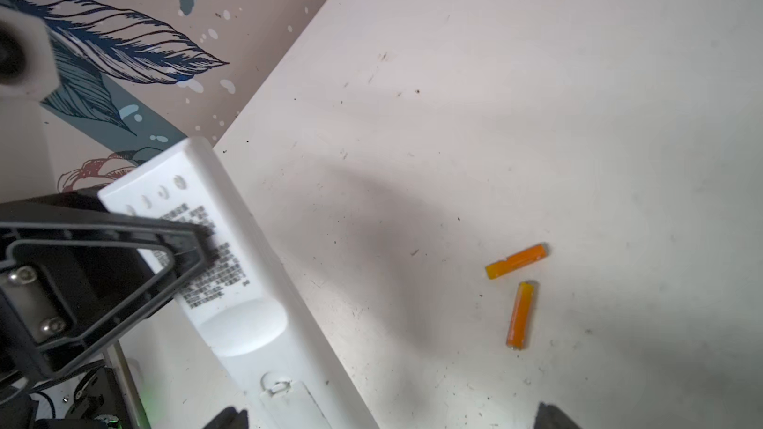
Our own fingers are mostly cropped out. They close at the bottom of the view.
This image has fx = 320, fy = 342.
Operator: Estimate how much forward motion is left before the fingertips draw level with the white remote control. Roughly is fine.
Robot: 49 mm
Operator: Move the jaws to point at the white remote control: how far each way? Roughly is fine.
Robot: left by 62 mm, up by 3 mm
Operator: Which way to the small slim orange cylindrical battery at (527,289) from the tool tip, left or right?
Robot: right
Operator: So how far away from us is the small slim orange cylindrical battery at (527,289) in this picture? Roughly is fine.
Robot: 219 mm
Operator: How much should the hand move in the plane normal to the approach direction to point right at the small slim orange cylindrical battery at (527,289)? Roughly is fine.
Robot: right by 98 mm, down by 39 mm
